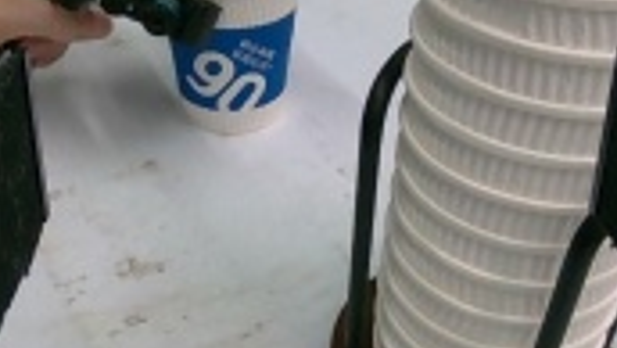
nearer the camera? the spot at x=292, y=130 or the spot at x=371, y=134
Looks like the spot at x=371, y=134.
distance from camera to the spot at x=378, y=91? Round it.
About 23 centimetres from the camera.
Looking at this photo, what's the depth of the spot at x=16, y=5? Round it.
Close to 36 centimetres.
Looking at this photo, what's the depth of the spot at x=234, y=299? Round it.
Its depth is about 33 centimetres.
